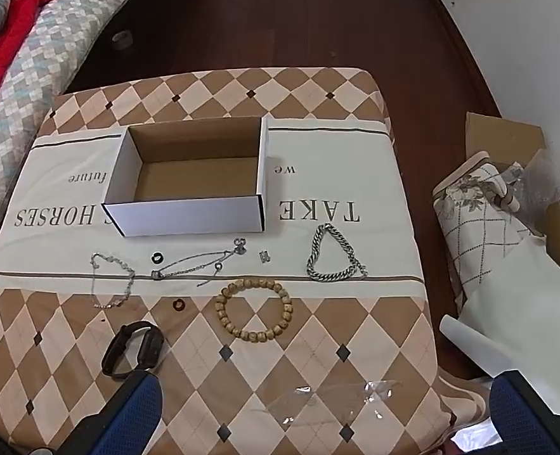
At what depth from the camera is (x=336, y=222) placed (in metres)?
0.465

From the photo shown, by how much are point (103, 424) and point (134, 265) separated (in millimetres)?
386

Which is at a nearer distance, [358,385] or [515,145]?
[358,385]

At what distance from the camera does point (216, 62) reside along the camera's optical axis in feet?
4.463

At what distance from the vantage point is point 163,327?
40.5cm

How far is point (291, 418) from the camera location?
351 mm

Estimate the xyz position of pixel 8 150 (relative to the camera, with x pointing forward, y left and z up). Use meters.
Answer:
(0.582, 0.500, 0.150)

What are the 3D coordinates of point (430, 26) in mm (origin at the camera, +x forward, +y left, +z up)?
(1514, -647, 928)

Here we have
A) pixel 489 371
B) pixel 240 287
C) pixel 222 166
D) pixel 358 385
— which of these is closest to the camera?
pixel 358 385

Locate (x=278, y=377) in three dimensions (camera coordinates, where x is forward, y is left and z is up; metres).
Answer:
(0.375, 0.003, -0.150)

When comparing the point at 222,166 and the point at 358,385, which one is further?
the point at 222,166

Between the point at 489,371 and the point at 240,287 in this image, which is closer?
the point at 240,287

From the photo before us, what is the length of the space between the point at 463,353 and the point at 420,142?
2.213ft

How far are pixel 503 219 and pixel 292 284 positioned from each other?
1.912 ft

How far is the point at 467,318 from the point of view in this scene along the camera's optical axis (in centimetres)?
69.2

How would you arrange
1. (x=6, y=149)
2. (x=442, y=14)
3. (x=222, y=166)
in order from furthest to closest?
(x=442, y=14)
(x=6, y=149)
(x=222, y=166)

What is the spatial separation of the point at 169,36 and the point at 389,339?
1.558m

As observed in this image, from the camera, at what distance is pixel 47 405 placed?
0.357 m

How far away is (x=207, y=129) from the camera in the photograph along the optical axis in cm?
47.5

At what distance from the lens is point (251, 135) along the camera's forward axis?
1.596 feet

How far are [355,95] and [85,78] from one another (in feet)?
4.178

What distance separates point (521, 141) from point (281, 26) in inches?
42.65

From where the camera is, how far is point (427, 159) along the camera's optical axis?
111.2cm
